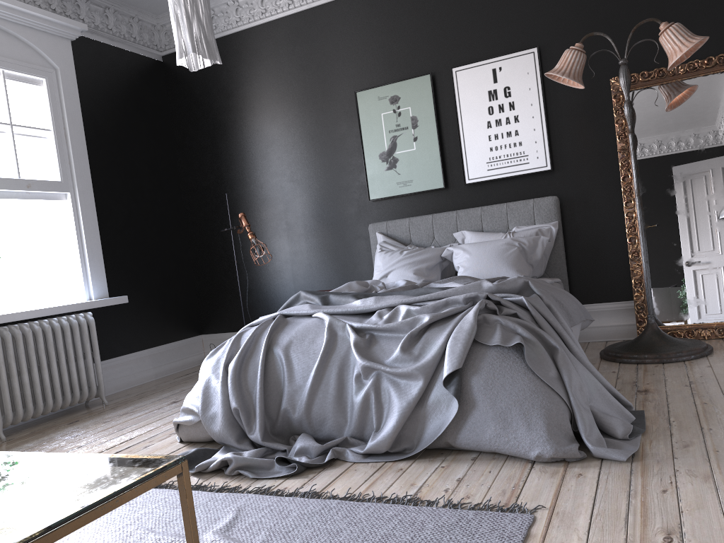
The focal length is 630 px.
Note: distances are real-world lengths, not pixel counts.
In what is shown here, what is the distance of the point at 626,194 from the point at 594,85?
969 millimetres

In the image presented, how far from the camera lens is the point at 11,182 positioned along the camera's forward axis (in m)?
5.14

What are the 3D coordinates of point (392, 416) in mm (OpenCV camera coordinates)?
(148, 656, 3096)

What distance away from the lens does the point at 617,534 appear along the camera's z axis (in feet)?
6.71

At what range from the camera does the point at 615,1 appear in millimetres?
5150

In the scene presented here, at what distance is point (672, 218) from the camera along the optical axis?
5020 millimetres

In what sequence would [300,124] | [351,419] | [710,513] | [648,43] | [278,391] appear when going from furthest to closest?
[300,124] > [648,43] > [278,391] > [351,419] > [710,513]

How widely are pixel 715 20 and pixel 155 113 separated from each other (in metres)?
5.43

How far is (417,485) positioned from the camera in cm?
270

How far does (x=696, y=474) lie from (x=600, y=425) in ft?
1.87

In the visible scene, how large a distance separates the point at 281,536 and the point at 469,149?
4206 mm

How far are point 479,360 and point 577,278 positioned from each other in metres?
2.82

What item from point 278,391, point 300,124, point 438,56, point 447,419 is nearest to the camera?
point 447,419

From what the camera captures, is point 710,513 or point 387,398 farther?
point 387,398

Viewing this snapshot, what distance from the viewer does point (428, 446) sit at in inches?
122

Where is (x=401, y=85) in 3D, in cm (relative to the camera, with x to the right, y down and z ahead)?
(38, -187, 592)

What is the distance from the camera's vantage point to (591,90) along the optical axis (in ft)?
17.4

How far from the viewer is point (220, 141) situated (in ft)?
22.6

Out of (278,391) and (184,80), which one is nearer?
(278,391)

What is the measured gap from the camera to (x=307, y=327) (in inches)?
145

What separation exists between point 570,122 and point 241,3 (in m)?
3.61

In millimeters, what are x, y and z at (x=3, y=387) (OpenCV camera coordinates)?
(-2641, 765, 4623)

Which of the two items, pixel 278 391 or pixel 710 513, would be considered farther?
pixel 278 391
